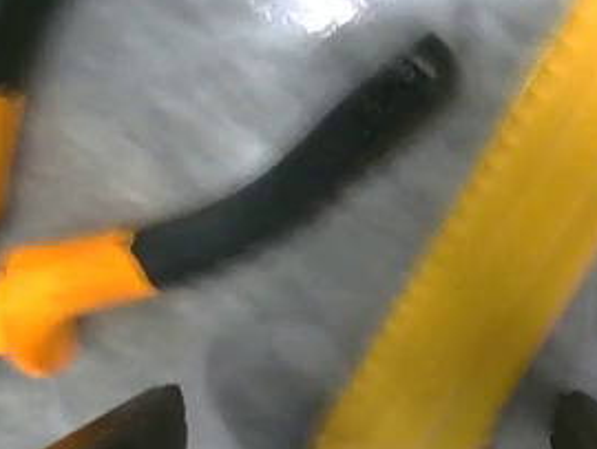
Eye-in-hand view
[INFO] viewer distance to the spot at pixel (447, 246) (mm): 130
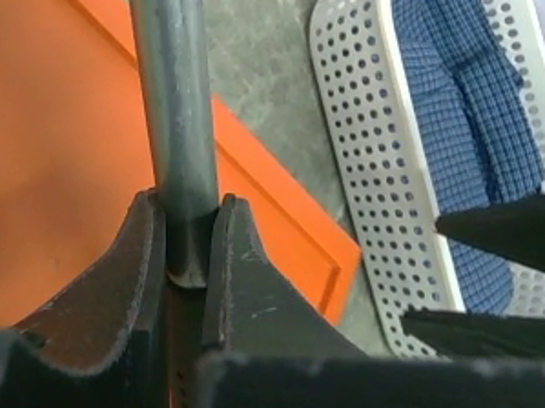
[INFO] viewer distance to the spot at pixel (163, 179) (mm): 127
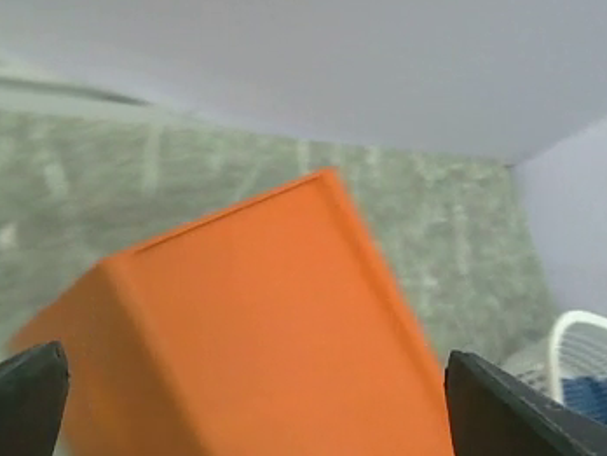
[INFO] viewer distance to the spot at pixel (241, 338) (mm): 321
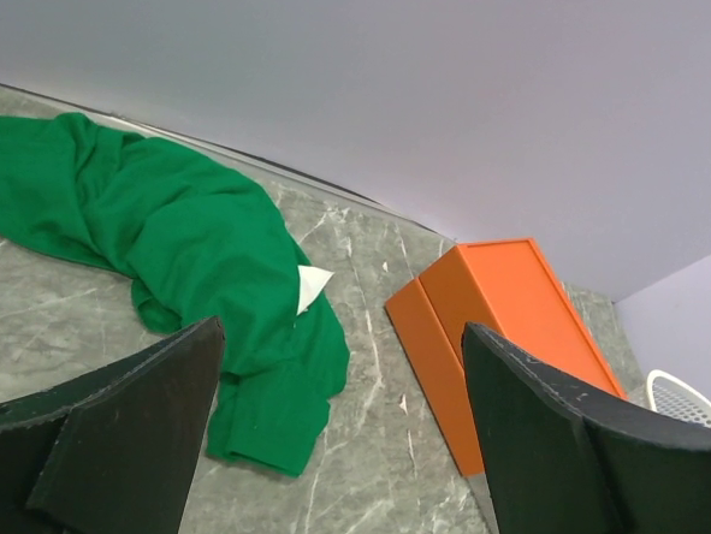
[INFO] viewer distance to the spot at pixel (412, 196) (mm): 724
